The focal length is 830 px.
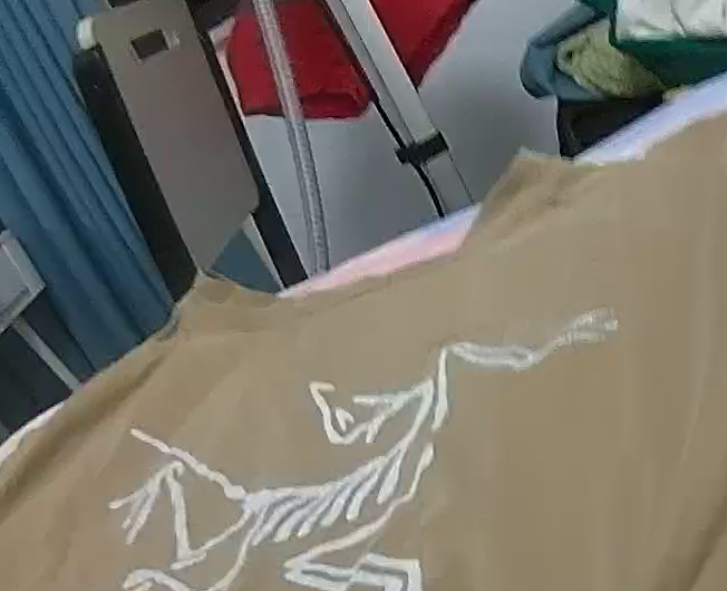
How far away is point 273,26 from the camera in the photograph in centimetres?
109.8

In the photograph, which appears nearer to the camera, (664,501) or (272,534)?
(664,501)

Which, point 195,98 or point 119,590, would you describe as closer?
point 119,590

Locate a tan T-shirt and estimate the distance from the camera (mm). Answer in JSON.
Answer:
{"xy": [549, 398], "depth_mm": 271}

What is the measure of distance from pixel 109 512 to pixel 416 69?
103.2cm

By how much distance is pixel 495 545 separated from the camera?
0.750 feet

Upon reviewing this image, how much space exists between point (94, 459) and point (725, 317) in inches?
11.95

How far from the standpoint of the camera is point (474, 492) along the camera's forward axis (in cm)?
25.2

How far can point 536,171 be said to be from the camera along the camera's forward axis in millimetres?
420

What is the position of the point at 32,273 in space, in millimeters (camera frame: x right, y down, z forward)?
(-754, -71, 1785)

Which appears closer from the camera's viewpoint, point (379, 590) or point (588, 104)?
point (379, 590)

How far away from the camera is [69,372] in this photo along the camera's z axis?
1864 millimetres

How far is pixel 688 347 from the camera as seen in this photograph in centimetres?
25.4

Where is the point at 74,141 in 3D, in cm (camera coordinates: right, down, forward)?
(-65.1, -35.4, 175.7)

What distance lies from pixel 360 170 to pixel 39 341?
0.825 m

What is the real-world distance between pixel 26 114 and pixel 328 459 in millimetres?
1699

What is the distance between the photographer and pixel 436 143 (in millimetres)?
1063

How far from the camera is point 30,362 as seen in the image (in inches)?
74.07
